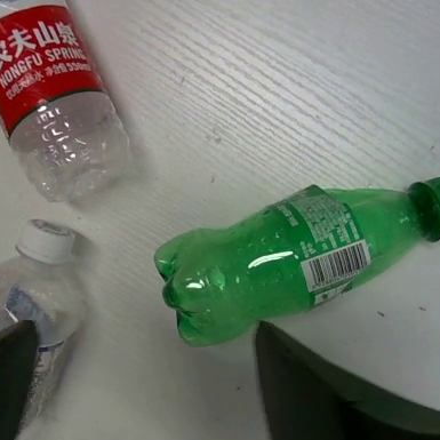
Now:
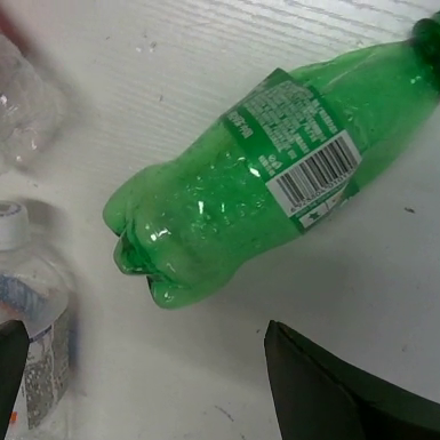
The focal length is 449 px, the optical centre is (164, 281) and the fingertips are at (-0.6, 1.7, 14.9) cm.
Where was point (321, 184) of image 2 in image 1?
[339, 273]
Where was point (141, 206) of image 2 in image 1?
[194, 254]
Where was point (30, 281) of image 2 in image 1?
[41, 300]
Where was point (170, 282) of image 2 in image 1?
[197, 322]
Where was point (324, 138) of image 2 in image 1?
[349, 241]
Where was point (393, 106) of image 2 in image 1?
[394, 232]
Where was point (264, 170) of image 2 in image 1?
[302, 252]
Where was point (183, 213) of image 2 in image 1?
[231, 267]
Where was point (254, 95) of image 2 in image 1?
[297, 198]
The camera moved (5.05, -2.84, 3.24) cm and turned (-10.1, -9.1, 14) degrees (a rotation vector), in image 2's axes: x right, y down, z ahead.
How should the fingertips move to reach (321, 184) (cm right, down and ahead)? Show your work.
Match in image 1: (339, 273)
Lens distortion: small
Corrected for the turn = (339, 273) rotated by (10.1, 9.1, -14) degrees = (415, 133)
Shift in x = 415 - 321 = 94 px
Pixels from centre = 415 - 164 = 251 px
Depth = (focal length * move right - pixels from centre * move ahead) / shift = (449 * 5.05 - 251 * 3.24) / 94 = (2267.45 - 813.24) / 94 = 1454.21 / 94 = 15.5 cm
Right of the camera = (x - centre x) * depth / focal length = (321 - 164) * 15.5 / 449 = 5.4 cm
Down from the camera = (y - centre y) * depth / focal length = (184 - 281) * 15.5 / 449 = -3.3 cm
Offset = (right, down, depth) - fingertips = (5.4, -3.3, 15.5) - (-0.6, 1.7, 14.9) = (6.0, -5.0, 0.6) cm
Is that point where the fingertips would close? no
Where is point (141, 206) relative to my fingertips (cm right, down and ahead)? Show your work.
Match in image 1: (194, 254)
Lens distortion: small
Corrected for the turn = (194, 254) rotated by (10.1, 9.1, -14) degrees = (250, 156)
Shift in x = 250 - 141 = 109 px
Pixels from centre = 250 - 164 = 86 px
Depth = (focal length * move right - pixels from centre * move ahead) / shift = (449 * 5.05 - 86 * 3.24) / 109 = (2267.45 - 278.64) / 109 = 1988.81 / 109 = 18.2 cm
Right of the camera = (x - centre x) * depth / focal length = (141 - 164) * 18.2 / 449 = -0.9 cm
Down from the camera = (y - centre y) * depth / focal length = (206 - 281) * 18.2 / 449 = -3.0 cm
Offset = (right, down, depth) - fingertips = (-0.9, -3.0, 18.2) - (-0.6, 1.7, 14.9) = (-0.3, -4.7, 3.3) cm
Is that point where the fingertips would close? no
